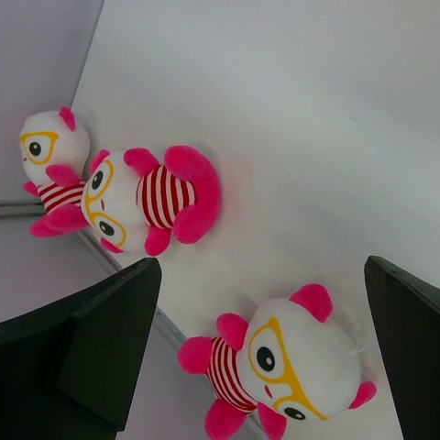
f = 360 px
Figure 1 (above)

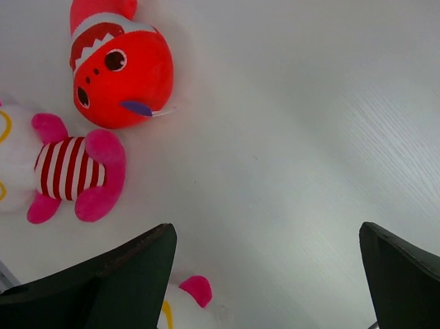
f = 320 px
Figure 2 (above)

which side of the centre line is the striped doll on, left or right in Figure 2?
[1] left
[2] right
1

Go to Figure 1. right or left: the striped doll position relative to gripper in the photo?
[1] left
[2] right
1

